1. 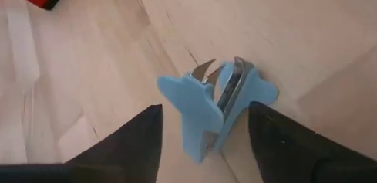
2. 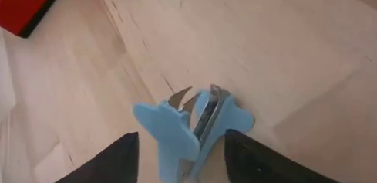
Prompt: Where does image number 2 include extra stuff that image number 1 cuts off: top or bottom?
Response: top

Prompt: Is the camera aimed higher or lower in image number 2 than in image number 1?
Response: higher

